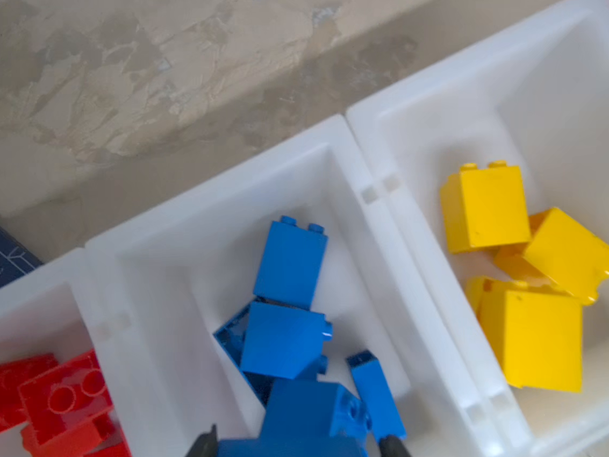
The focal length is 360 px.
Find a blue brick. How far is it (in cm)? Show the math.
Position in the image: (294, 251)
Edges: (280, 302), (300, 228)
Size in the image = sqrt((300 - 280)**2 + (302 - 228)**2) = 77 px
Physical size ~ 3.7 cm
Depth = focal length * physical size / size in the image = 360 * 3.7 / 77 = 17.3 cm
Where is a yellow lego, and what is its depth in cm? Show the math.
Position in the image: (480, 195)
Edges: (476, 164), (490, 246)
Size in the image = sqrt((490 - 476)**2 + (246 - 164)**2) = 83 px
Physical size ~ 4.0 cm
Depth = focal length * physical size / size in the image = 360 * 4.0 / 83 = 17.3 cm
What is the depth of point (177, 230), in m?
0.154
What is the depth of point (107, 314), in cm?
14.3
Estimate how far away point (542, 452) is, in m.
0.163
